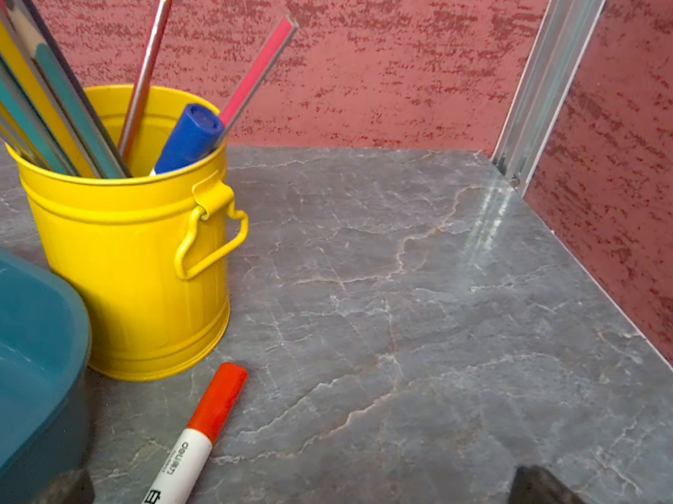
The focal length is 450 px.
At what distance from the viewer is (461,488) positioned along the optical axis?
21.8cm

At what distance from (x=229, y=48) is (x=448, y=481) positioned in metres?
0.370

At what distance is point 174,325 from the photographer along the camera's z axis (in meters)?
0.215

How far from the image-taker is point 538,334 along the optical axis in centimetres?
30.2

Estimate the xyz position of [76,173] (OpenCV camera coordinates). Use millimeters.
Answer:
(-105, -30, 170)

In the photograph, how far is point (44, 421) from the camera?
0.139 m

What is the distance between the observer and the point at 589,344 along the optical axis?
302 millimetres

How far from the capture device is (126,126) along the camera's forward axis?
226 mm

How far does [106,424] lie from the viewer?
8.21 inches

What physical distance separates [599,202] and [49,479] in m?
0.459

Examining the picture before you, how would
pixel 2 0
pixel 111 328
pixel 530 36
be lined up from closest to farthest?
pixel 2 0 < pixel 111 328 < pixel 530 36

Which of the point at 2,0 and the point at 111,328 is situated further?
the point at 111,328

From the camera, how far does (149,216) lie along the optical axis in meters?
0.174

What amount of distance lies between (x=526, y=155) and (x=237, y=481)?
447 mm

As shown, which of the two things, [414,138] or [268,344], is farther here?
[414,138]

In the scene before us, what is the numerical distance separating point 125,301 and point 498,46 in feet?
1.409

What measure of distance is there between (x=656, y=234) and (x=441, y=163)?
18.3cm

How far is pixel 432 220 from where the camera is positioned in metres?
0.385

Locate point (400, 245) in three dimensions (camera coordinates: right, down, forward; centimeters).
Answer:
(4.7, -0.5, 35.1)

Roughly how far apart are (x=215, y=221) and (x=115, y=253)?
44 millimetres

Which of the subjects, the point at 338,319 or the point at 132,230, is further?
the point at 338,319

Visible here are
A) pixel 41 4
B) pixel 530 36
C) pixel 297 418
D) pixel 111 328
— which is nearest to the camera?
pixel 111 328

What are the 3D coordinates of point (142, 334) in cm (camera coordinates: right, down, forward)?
(-9.5, 3.7, 20.9)
